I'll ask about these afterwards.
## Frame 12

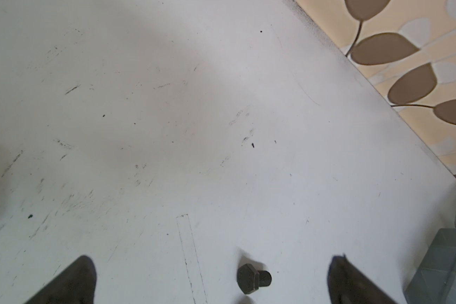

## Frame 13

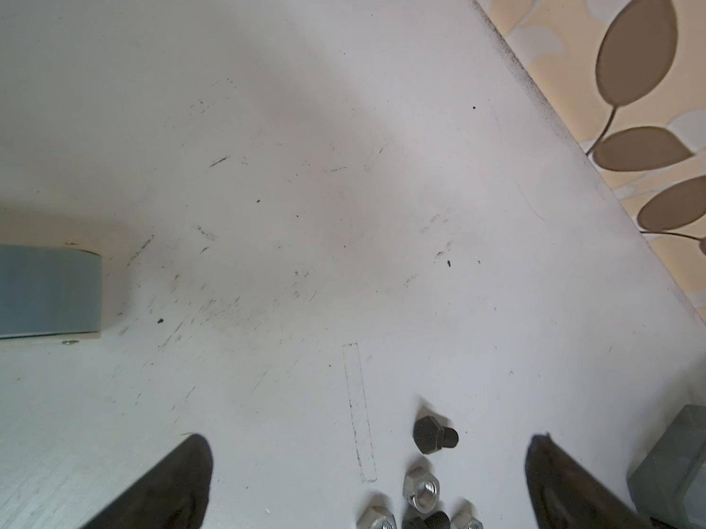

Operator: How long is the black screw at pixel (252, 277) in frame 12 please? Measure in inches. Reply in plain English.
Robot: Based on the photo, the length of the black screw at pixel (252, 277) in frame 12 is estimated at 1.2 inches.
